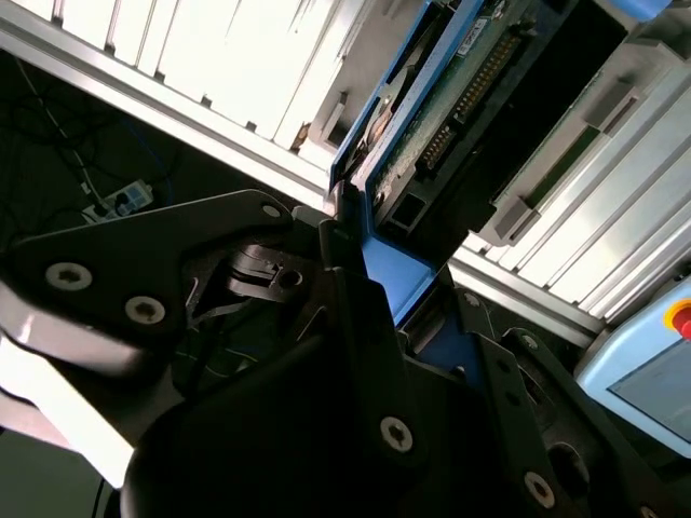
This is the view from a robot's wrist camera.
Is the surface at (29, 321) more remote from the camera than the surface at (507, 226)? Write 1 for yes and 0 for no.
0
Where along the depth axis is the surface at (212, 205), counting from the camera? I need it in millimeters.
102
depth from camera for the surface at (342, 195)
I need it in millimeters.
152
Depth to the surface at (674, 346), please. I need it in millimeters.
411
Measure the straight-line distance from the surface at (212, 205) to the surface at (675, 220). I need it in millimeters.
432
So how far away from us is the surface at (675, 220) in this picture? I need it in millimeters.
380
